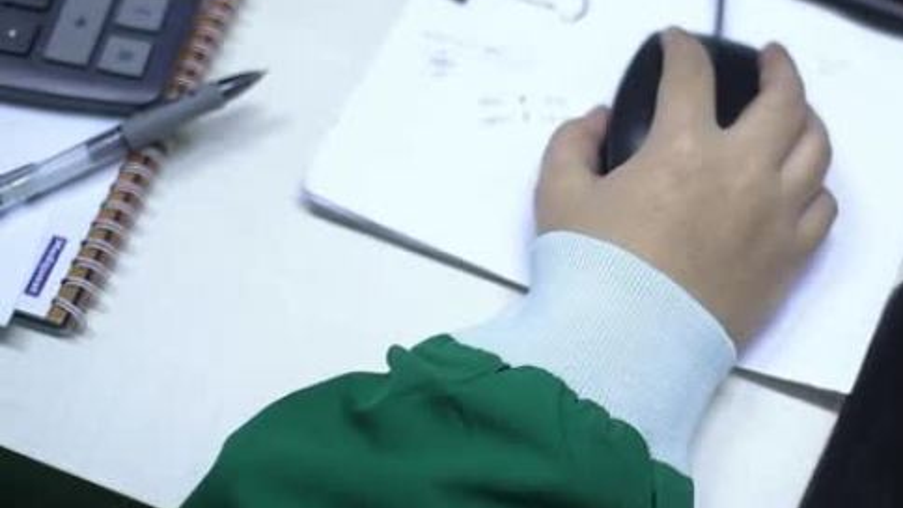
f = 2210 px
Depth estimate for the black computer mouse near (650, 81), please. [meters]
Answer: 0.800
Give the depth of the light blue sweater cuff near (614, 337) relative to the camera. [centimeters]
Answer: 74.9
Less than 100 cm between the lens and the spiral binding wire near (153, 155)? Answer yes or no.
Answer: Yes.
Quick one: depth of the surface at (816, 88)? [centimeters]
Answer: 82.8
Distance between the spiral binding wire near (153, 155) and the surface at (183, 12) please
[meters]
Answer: 0.054
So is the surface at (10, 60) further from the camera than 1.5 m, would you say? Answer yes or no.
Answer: No.
